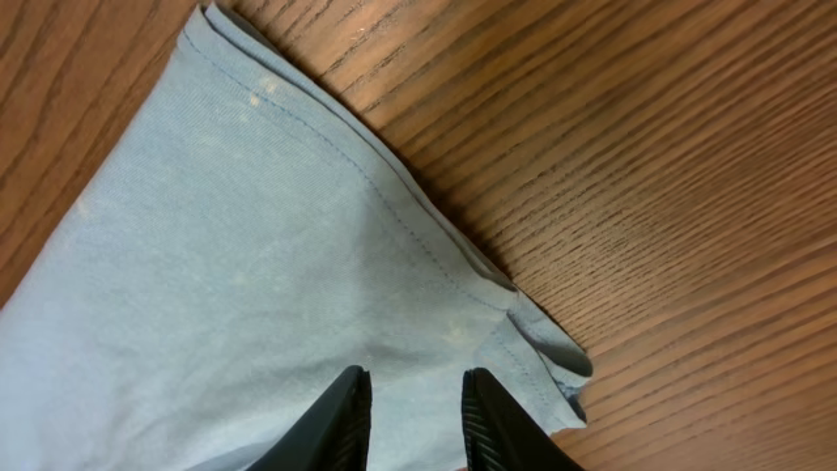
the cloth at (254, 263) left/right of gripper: left
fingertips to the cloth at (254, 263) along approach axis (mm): 82
